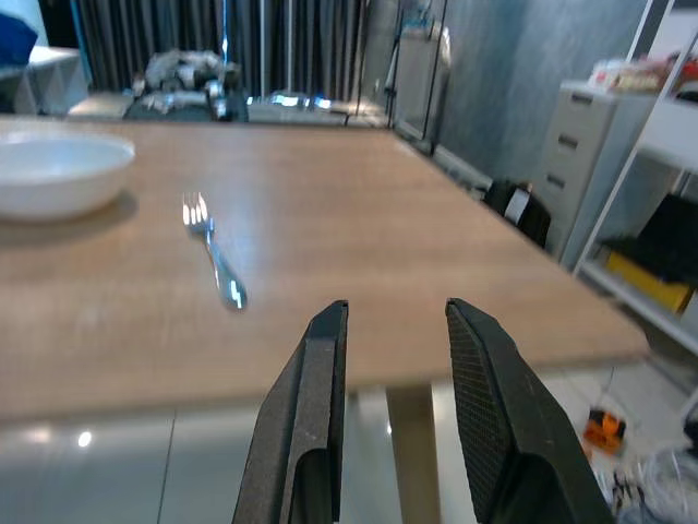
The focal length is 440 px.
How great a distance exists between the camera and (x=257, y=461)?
65 millimetres

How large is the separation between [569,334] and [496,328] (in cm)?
25.0

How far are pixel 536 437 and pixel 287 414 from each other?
38 millimetres

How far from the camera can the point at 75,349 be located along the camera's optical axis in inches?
9.80

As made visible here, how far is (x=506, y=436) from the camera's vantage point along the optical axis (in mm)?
67

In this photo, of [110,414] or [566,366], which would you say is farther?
[566,366]

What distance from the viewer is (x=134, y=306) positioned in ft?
0.950

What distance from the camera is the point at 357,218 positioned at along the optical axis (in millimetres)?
457

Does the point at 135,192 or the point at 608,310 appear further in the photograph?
the point at 135,192

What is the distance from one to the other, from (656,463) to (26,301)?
1.282 metres

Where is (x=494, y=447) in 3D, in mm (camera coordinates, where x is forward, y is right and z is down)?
(70, 23, 31)

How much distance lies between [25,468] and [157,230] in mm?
819

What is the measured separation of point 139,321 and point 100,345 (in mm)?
27

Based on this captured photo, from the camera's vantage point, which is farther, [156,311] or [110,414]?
[156,311]

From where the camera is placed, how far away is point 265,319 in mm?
288

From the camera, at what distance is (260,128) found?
82.2 centimetres

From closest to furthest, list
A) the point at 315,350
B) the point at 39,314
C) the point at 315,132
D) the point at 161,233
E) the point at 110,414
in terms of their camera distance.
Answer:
the point at 315,350, the point at 110,414, the point at 39,314, the point at 161,233, the point at 315,132

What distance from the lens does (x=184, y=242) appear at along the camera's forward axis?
0.374 meters

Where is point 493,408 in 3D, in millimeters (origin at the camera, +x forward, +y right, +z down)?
(72, 24, 25)

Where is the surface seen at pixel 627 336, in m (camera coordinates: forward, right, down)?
(0.305, 0.194, 0.056)

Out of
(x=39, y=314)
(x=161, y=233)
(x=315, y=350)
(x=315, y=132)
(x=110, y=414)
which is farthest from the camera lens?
(x=315, y=132)

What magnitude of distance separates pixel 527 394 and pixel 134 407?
21.0cm

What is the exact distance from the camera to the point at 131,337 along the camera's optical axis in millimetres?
262
